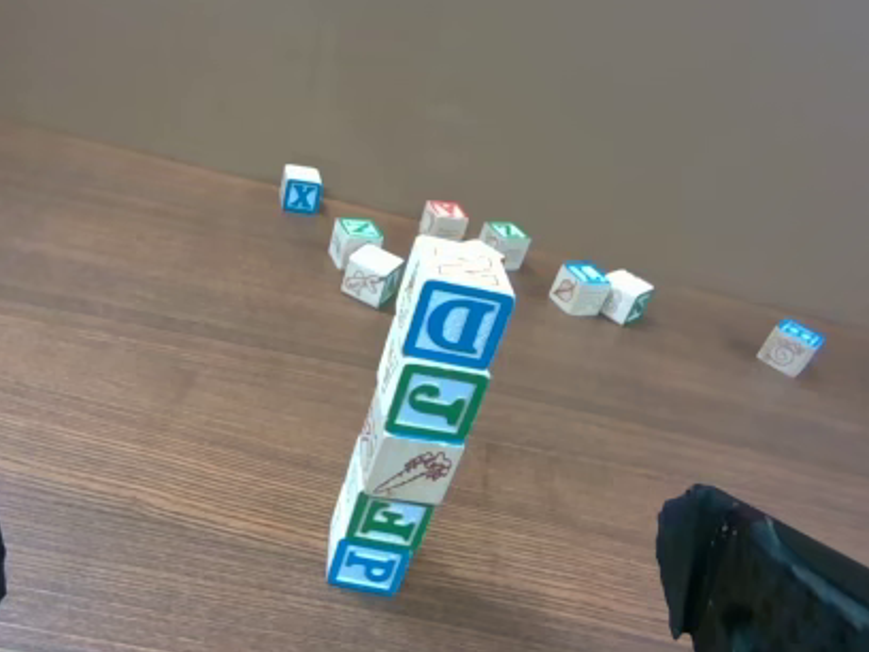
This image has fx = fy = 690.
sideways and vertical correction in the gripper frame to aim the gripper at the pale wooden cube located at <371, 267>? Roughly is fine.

Right 20 mm, then down 128 mm

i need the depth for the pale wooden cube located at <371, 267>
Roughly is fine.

~471 mm

